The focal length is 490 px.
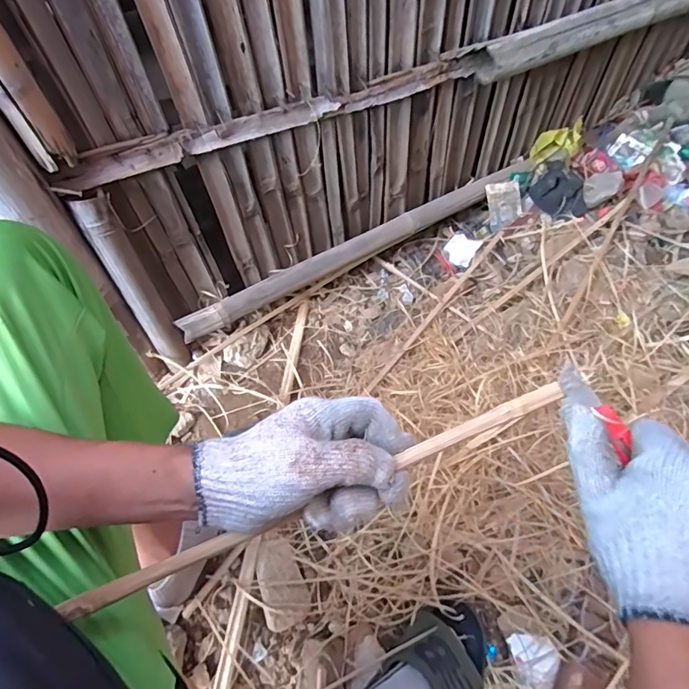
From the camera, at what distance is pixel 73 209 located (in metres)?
0.635

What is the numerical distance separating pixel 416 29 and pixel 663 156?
0.682m

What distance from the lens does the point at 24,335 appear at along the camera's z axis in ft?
1.501

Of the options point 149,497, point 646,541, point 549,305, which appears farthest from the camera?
point 549,305

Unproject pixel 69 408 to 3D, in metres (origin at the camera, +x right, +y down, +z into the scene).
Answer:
(-0.267, 0.062, 0.472)

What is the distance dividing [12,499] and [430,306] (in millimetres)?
764

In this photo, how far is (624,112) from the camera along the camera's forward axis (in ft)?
3.725

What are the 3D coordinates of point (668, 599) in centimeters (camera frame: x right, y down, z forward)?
(17.9, 14.1, 27.8)

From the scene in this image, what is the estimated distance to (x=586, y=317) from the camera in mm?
932

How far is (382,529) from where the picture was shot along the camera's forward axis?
2.476ft

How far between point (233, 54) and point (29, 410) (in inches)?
19.64

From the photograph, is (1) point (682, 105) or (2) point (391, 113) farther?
(1) point (682, 105)

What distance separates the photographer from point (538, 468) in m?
0.761

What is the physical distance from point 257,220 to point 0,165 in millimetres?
376

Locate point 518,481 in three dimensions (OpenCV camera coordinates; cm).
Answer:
(25.8, 20.4, 74.2)

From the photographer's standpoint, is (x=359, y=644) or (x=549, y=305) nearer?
(x=359, y=644)

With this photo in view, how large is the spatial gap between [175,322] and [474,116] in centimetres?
67.0

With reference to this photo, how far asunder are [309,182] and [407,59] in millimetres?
242

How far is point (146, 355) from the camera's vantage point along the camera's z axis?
2.897 feet

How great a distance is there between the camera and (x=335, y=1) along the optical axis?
2.108ft

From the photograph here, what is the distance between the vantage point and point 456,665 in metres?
0.654

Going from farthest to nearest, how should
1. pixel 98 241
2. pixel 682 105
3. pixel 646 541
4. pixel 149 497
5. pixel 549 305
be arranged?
1. pixel 682 105
2. pixel 549 305
3. pixel 98 241
4. pixel 149 497
5. pixel 646 541

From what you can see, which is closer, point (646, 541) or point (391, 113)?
point (646, 541)
